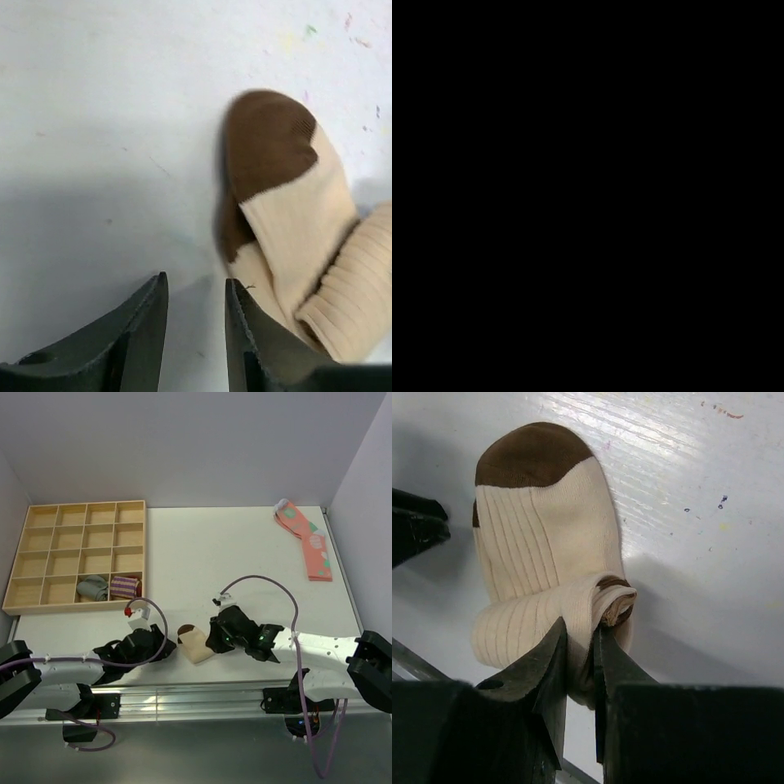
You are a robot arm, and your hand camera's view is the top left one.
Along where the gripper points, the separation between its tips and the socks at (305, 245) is 3.1 centimeters.
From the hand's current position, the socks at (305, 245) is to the right.
